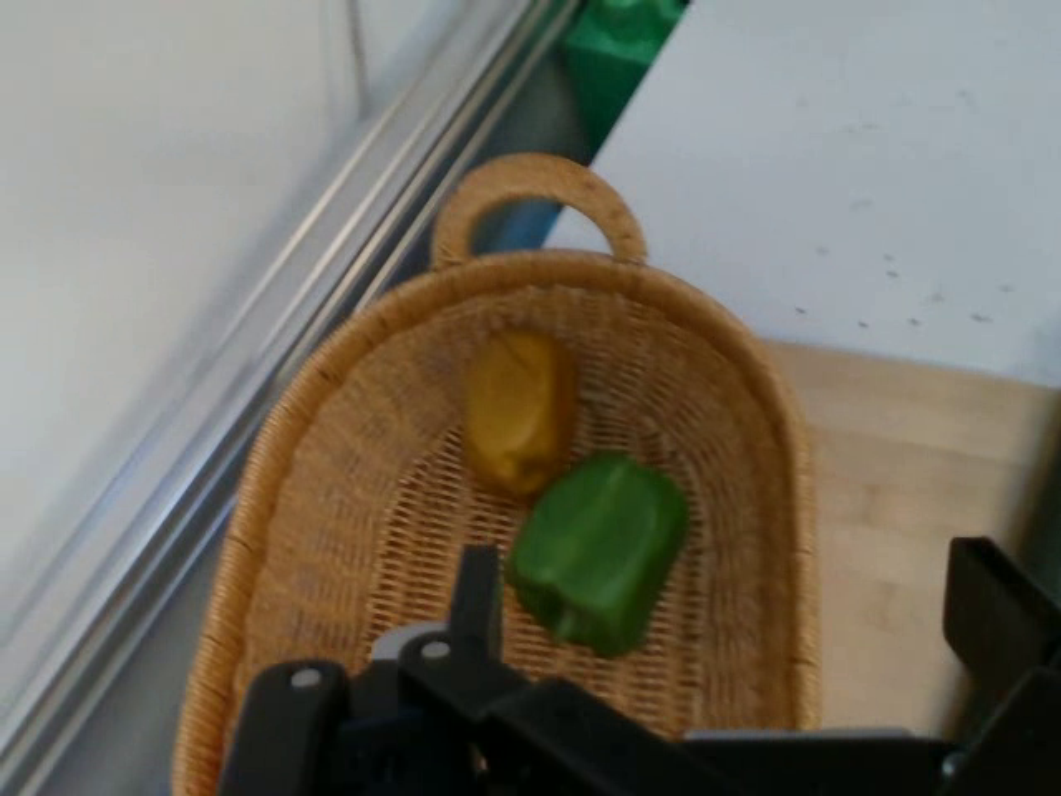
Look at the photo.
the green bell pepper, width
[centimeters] 6.6
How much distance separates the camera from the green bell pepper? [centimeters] 43.4
